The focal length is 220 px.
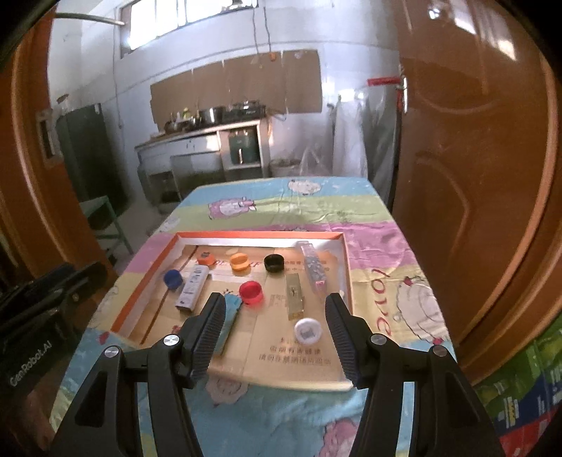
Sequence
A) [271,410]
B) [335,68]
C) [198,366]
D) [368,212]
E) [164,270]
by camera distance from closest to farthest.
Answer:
[198,366]
[271,410]
[164,270]
[368,212]
[335,68]

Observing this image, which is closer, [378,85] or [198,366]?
[198,366]

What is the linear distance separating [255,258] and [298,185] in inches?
11.91

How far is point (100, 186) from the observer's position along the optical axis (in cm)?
190.8

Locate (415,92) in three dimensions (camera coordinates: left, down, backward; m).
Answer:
(-0.567, -0.610, -0.597)

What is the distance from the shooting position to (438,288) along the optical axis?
22.42 inches

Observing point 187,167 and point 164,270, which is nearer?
point 164,270

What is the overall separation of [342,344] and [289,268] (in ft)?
0.766

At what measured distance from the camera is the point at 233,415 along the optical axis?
160 mm

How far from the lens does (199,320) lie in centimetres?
9.0

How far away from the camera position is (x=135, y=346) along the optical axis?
204 mm

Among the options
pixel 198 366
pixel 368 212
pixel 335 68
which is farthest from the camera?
pixel 335 68

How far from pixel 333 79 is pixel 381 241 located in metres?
1.928

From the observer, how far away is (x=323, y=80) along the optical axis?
1.562 metres

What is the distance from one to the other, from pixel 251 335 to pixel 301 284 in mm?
97

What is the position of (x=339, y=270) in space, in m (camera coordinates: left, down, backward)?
(-0.089, 0.042, -0.298)

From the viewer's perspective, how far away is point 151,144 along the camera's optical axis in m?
1.539

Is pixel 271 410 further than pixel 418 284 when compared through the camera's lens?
No

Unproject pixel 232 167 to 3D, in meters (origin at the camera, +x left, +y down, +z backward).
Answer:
(0.376, -0.619, -1.727)

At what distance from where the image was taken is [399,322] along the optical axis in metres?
0.224

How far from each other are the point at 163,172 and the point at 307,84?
156.1cm

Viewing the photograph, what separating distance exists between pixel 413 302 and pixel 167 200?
2.223 m

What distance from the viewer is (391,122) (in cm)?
106.7
